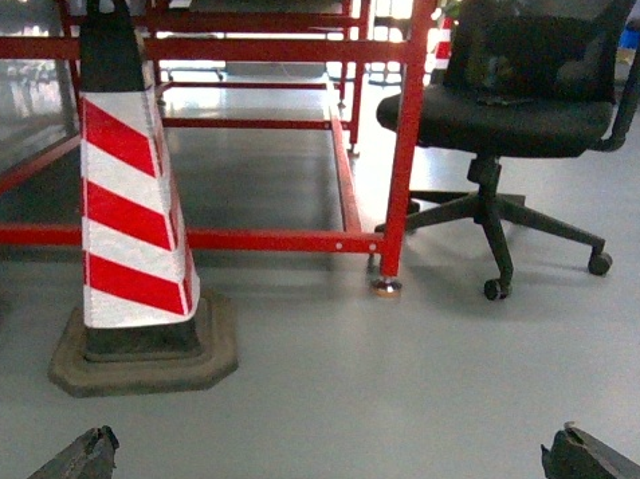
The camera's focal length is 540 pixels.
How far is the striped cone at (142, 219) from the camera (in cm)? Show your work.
True size ≈ 58.8 cm
Opposite edges: (142, 54), (142, 392)
Apparent size = 392 − 54 = 338 px
Depth = focal length × true size / apparent size = 540 × 58.8 / 338 = 93.9 cm
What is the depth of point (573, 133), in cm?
108.3
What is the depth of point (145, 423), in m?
0.942
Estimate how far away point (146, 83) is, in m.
0.889
